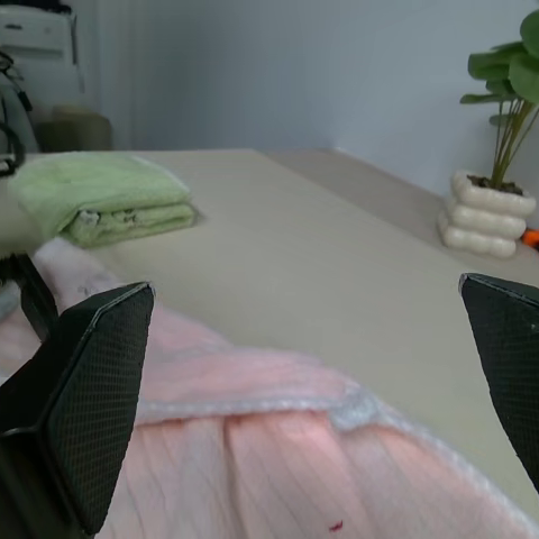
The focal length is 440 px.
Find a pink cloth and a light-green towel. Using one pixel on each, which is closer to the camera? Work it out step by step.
Pink cloth: at (256, 444), depth ≈ 24.6 cm
Light-green towel: at (94, 199), depth ≈ 41.6 cm
Comparison: 24.6 < 41.6
Closer to the camera: pink cloth
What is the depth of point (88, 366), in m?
0.07
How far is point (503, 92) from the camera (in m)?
0.48
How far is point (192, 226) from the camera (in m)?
0.50
